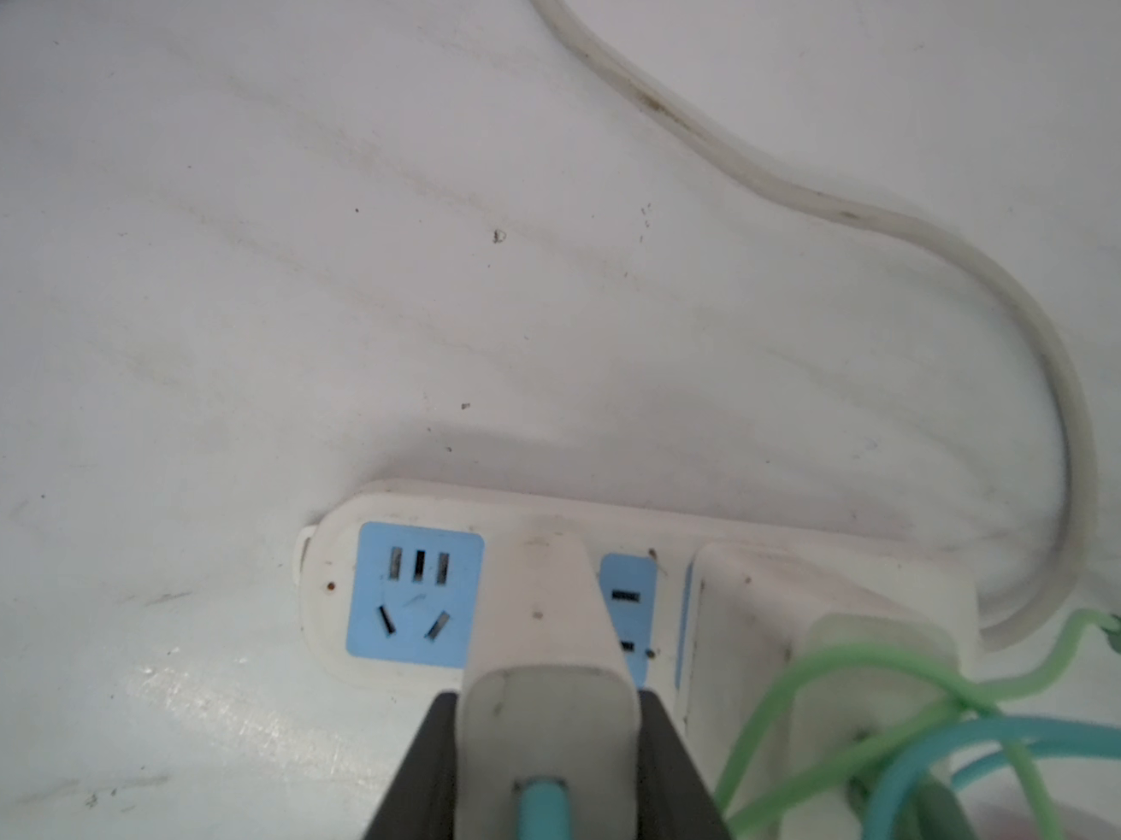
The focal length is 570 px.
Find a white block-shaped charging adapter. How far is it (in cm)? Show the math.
Position in the image: (549, 696)
Opposite edges: (456, 730), (637, 733)
Size in pixels = √((637 - 456)² + (733 - 730)²) = 181 px
True size ≈ 2.4 cm
Depth = focal length · true size / size in pixels = 570 · 2.4 / 181 = 7.6 cm
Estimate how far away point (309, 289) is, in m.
0.179
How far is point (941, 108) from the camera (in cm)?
19.4
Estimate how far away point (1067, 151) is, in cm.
19.7
